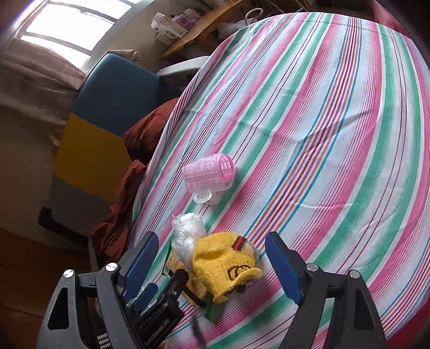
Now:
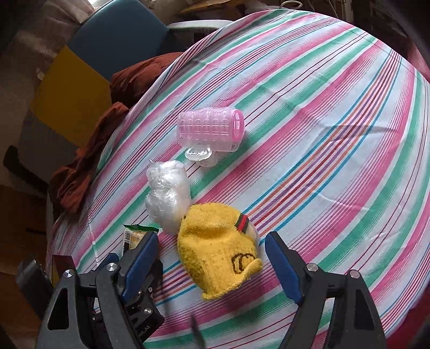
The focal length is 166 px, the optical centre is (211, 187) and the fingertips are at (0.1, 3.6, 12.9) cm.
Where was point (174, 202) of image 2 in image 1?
[191, 246]
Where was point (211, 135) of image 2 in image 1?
[208, 181]
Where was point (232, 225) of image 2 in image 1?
[229, 247]
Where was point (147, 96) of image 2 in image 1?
[157, 153]
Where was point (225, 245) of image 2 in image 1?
[222, 262]
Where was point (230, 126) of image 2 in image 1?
[219, 171]
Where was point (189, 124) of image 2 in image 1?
[191, 176]
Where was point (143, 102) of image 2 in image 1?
[156, 159]
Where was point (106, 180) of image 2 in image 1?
[142, 228]
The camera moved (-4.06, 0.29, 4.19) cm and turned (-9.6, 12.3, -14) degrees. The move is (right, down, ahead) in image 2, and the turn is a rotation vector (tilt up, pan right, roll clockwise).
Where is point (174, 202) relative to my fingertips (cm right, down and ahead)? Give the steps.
Same point in image 1: (191, 246)
Lens distortion: small
Corrected for the turn = (191, 246) rotated by (9.6, -12.3, 14) degrees = (144, 208)
Shift in x = 144 - 174 = -30 px
Pixels from centre = 144 - 211 = -67 px
Depth = (focal length · move right - pixels from centre · move ahead) / shift = (166 · (-4.06) - (-67) · 4.19) / (-30) = (-673.96 - (-280.73)) / (-30) = -393.23 / (-30) = 13.1 cm
Right of the camera = (x - centre x) · depth / focal length = (174 - 211) · 13.1 / 166 = -2.9 cm
Down from the camera = (y - centre y) · depth / focal length = (202 - 187) · 13.1 / 166 = 1.2 cm
From the fingertips = (right, down, depth) - fingertips = (-2.9, 1.2, 13.1) - (0.1, 3.6, 12.9) = (-3.0, -2.4, 0.2) cm
Between the fingers? no
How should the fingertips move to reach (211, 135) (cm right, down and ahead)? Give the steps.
Same point in image 1: (208, 181)
Lens distortion: small
Corrected for the turn = (208, 181) rotated by (9.6, -12.3, 14) degrees = (177, 147)
Shift in x = 177 - 211 = -34 px
Pixels from centre = 177 - 211 = -34 px
Depth = (focal length · move right - pixels from centre · move ahead) / shift = (166 · (-4.06) - (-34) · 4.19) / (-34) = (-673.96 - (-142.46)) / (-34) = -531.5 / (-34) = 15.6 cm
Right of the camera = (x - centre x) · depth / focal length = (211 - 211) · 15.6 / 166 = 0.0 cm
Down from the camera = (y - centre y) · depth / focal length = (135 - 187) · 15.6 / 166 = -4.9 cm
From the fingertips = (right, down, depth) - fingertips = (0.0, -4.9, 15.6) - (0.1, 3.6, 12.9) = (-0.1, -8.5, 2.7) cm
Between the fingers? no
